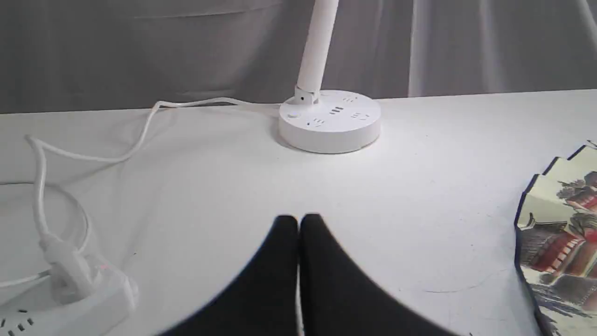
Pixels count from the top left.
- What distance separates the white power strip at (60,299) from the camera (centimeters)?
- 31.2 cm or so.
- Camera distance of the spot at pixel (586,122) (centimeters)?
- Somewhere near 60.3 cm.
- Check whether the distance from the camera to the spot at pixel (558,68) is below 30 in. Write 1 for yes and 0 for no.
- 0
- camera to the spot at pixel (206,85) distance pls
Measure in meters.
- Maybe 1.476 m.
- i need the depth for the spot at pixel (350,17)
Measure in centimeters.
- 136.0 cm, roughly.
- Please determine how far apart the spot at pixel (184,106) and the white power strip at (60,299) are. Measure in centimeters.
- Close to 44.2 cm.
